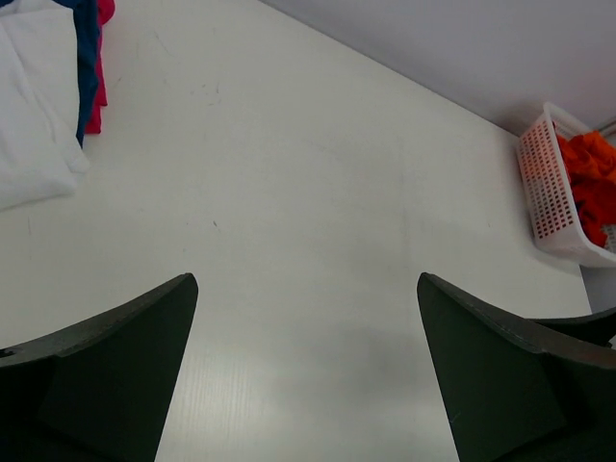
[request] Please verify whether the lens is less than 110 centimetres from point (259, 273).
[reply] Yes
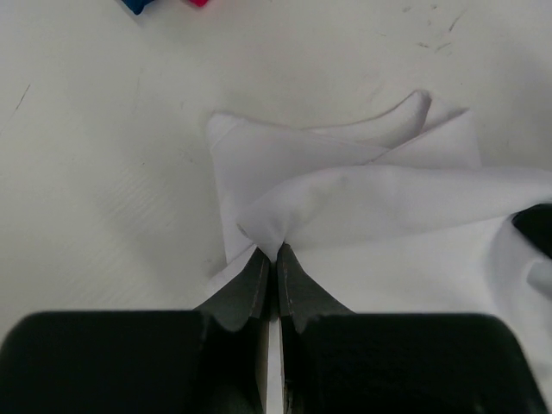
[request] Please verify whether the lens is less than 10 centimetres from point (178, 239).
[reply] No
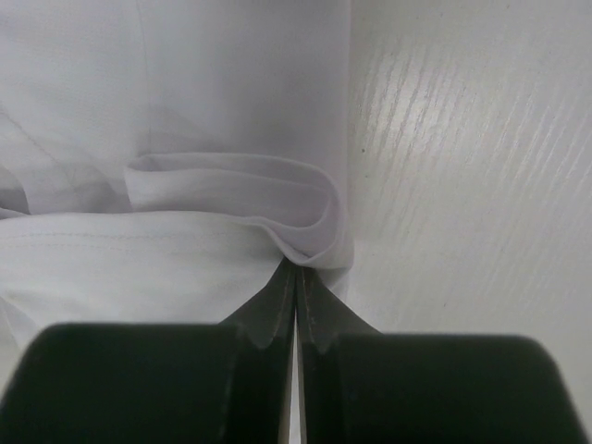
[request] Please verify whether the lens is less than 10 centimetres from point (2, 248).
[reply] No
